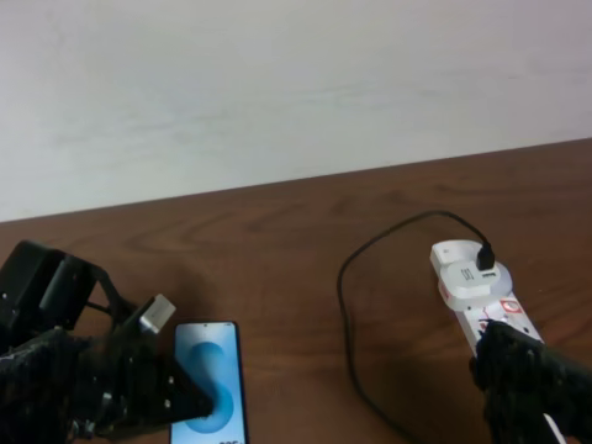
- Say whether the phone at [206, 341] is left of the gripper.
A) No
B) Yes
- B
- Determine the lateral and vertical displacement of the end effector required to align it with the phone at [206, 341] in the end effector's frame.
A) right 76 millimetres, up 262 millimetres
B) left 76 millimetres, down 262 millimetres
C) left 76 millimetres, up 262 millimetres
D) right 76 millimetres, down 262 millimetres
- B
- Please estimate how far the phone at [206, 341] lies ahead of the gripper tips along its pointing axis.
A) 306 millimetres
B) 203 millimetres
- A
